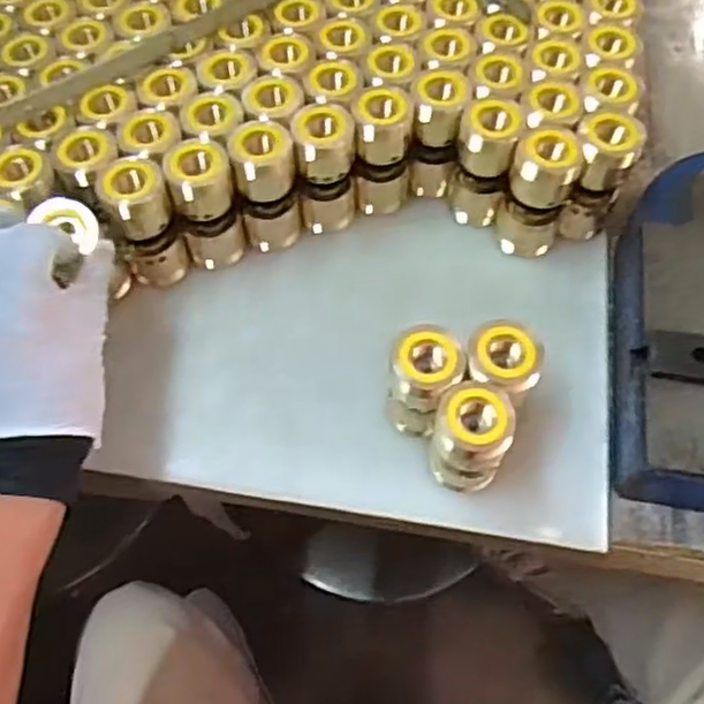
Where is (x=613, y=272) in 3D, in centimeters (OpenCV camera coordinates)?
(18.3, -5.6, 52.5)

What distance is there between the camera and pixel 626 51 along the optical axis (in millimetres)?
505

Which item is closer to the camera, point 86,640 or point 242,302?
point 242,302

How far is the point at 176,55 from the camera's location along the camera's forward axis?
1.674 feet

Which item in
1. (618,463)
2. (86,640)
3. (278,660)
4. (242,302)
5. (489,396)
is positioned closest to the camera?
(489,396)

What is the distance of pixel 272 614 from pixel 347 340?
2.409ft

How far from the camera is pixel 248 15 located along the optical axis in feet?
1.71

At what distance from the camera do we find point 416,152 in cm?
53.7

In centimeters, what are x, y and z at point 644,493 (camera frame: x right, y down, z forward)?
(17.2, 8.3, 44.9)

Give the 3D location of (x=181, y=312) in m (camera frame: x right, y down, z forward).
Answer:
(-0.115, -0.027, 0.505)

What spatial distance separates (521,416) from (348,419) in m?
0.11

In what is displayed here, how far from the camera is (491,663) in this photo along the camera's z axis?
114.8 centimetres

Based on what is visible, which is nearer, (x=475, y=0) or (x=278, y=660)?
(x=475, y=0)

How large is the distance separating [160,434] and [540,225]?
28.3 cm

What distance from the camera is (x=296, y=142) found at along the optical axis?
0.47 meters

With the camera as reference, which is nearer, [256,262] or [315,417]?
[315,417]

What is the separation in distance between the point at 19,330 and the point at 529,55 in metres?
0.37

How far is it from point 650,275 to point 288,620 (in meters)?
0.84

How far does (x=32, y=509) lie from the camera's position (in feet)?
1.22

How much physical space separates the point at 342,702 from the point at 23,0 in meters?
0.96

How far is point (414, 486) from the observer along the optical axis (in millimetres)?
466

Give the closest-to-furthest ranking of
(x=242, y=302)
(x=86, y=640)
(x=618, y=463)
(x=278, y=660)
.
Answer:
(x=618, y=463)
(x=242, y=302)
(x=86, y=640)
(x=278, y=660)

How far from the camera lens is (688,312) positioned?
459mm
